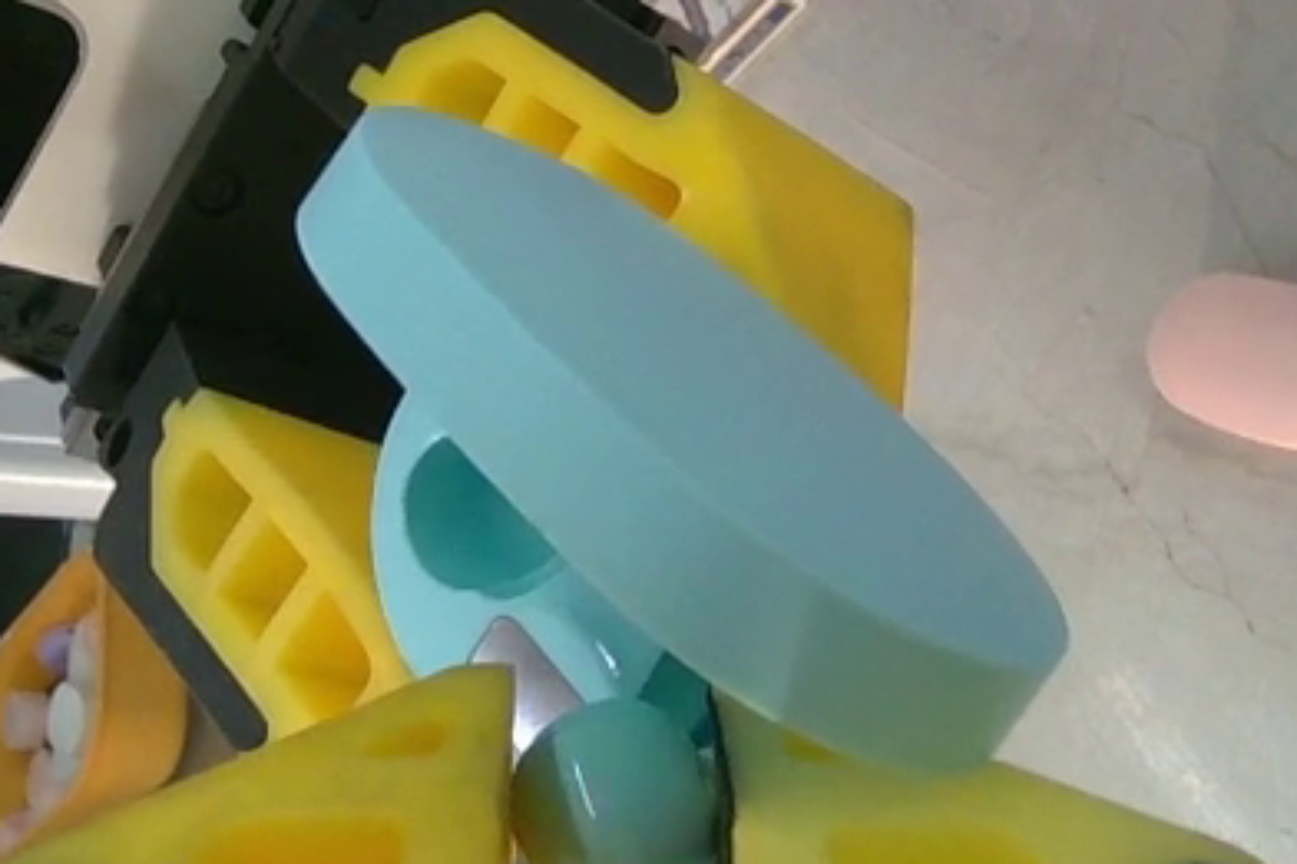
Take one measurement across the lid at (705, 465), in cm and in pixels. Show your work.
Real span ≈ 5.3 cm
Edges: (349, 148), (1007, 733)
Span in the image = √((1007 − 349)² + (733 − 148)²) = 880 px
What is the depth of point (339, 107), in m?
0.140
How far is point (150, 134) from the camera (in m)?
0.171
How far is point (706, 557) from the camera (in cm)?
6.7
